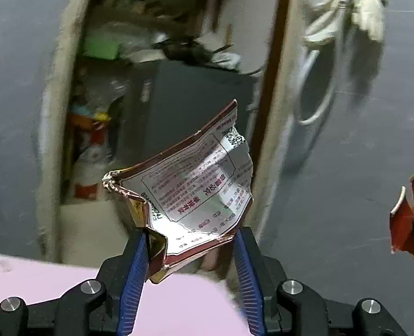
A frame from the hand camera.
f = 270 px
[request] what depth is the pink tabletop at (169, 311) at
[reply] approx. 29.0 centimetres
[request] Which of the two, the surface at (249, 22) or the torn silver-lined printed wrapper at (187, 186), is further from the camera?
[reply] the surface at (249, 22)
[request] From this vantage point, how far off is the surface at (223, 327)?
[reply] approx. 28.1 centimetres
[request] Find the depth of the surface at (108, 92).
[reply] approx. 175.8 centimetres
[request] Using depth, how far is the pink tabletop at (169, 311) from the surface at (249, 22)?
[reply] approx. 153.7 centimetres
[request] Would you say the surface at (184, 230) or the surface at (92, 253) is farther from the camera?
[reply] the surface at (92, 253)
